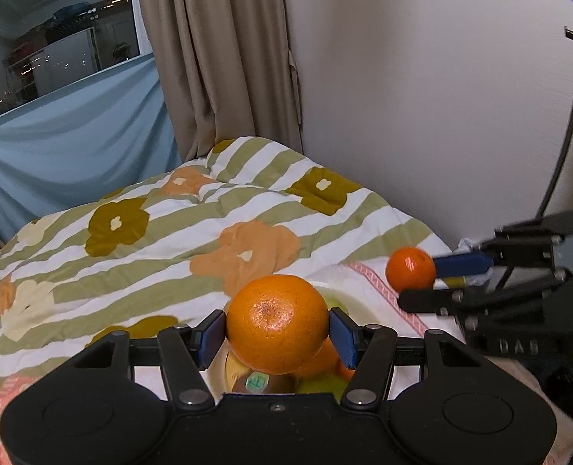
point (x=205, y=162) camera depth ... 46.8 inches
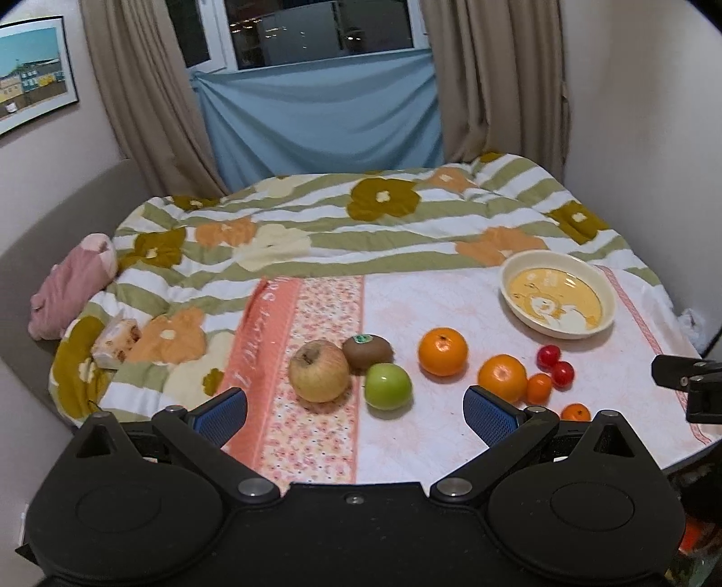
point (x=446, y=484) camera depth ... 2.4 inches
